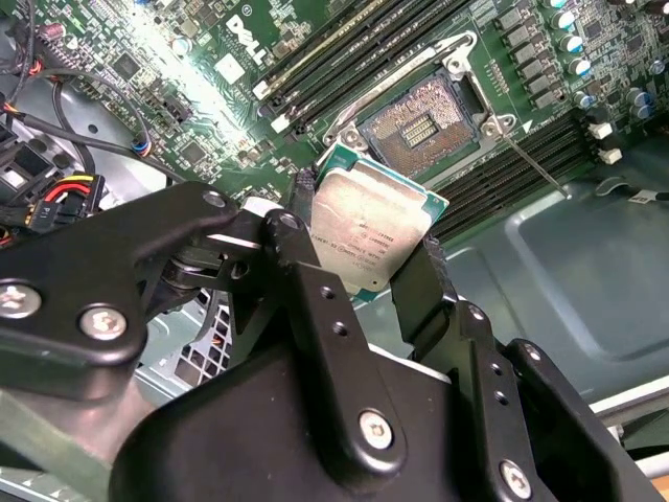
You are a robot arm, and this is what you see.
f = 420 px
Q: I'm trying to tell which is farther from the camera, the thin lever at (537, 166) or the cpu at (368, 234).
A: thin lever
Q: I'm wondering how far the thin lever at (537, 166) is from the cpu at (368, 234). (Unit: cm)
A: 16.8
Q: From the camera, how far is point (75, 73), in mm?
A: 223
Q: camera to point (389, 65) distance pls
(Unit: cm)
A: 22.9
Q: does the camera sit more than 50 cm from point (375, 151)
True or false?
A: false
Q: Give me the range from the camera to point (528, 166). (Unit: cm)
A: 26.7
